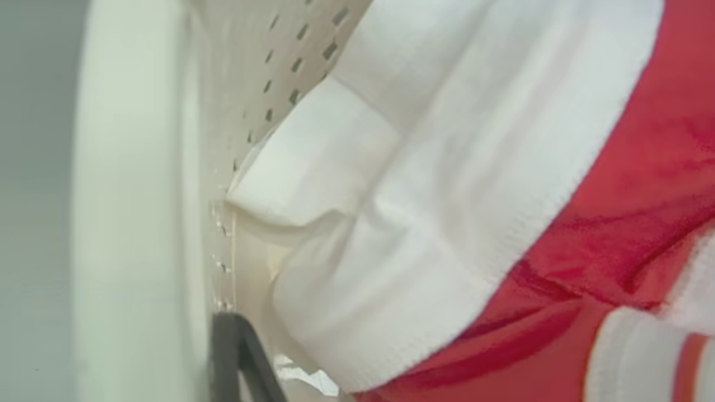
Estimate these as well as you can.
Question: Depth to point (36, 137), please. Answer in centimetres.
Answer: 23.7 centimetres

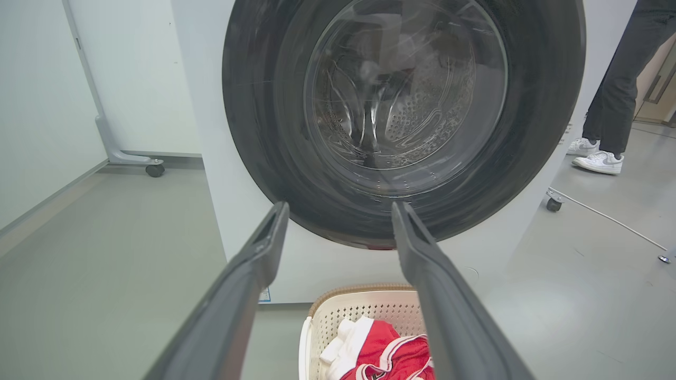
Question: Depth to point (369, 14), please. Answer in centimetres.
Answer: 32.4 centimetres

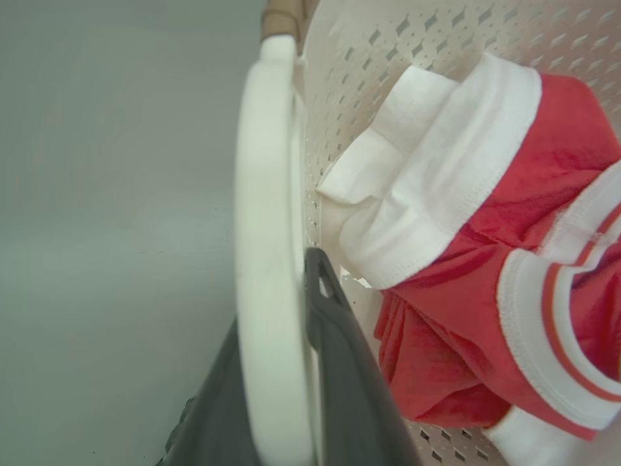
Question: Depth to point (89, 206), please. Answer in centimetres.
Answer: 34.3 centimetres

